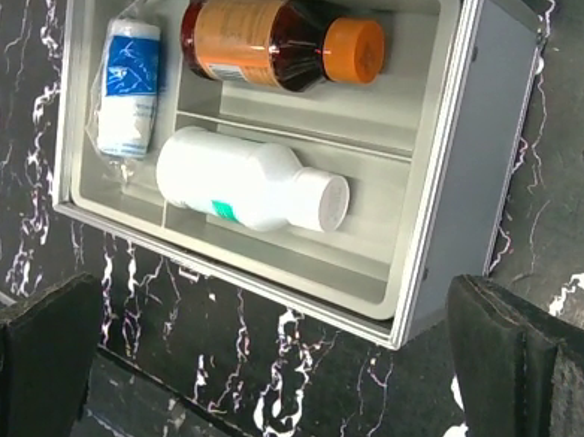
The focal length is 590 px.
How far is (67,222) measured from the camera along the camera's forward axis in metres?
0.577

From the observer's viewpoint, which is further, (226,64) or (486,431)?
(226,64)

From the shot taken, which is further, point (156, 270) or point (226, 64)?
point (156, 270)

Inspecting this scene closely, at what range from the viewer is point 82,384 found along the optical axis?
0.444 ft

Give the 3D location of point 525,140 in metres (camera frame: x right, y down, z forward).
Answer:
(0.130, -0.043, 0.324)

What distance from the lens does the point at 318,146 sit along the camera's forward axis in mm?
297

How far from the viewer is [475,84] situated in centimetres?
24.1

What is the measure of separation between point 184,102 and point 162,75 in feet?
0.087

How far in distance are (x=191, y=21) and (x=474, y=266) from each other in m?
0.194

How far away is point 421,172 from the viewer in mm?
238

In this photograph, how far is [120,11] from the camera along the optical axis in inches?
13.93

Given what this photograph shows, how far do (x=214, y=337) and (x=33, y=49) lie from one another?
346 mm

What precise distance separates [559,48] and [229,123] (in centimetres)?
18.3

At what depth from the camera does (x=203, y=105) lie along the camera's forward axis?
347 millimetres

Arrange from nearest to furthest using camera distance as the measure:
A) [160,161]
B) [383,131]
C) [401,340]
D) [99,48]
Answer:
[401,340]
[383,131]
[160,161]
[99,48]

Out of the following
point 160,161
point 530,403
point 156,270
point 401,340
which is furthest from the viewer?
point 156,270

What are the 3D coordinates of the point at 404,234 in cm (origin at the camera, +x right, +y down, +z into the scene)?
(4.8, 0.7, 25.0)

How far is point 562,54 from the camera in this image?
0.309 m

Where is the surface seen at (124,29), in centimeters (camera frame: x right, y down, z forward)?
(-9.8, -11.1, 34.5)

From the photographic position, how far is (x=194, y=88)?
1.137ft

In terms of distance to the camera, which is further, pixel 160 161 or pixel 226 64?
pixel 160 161

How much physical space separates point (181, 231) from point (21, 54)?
0.385 meters

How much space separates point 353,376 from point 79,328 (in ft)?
0.973
